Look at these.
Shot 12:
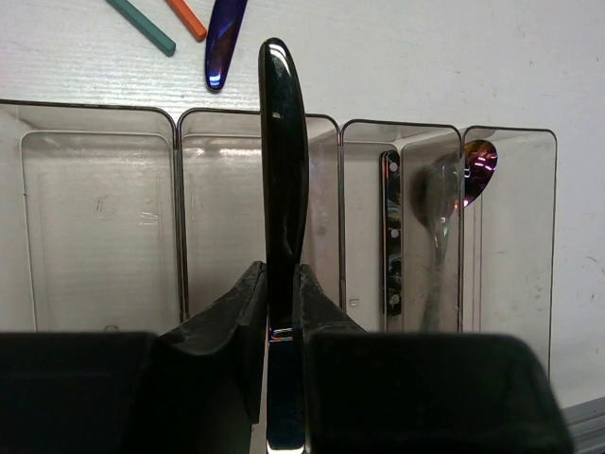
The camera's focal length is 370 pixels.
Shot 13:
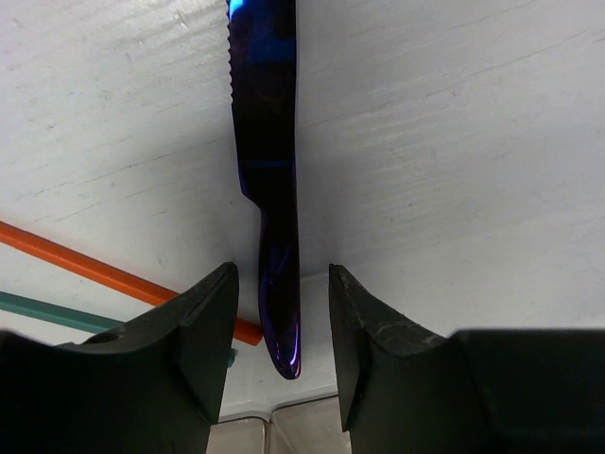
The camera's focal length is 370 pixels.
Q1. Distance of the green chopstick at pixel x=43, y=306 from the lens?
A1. 156 millimeters

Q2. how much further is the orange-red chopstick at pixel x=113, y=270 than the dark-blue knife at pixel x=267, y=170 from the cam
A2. 24 millimeters

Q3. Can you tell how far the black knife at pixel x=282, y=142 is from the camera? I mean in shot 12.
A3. 130 millimeters

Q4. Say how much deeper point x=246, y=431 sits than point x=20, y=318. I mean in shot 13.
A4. 50 millimeters

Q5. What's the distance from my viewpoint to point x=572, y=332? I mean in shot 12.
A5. 345 millimeters

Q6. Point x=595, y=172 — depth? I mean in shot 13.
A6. 130 millimeters

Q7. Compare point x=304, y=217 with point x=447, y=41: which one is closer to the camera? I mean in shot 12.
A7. point x=304, y=217

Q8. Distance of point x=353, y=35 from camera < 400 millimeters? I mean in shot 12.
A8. yes

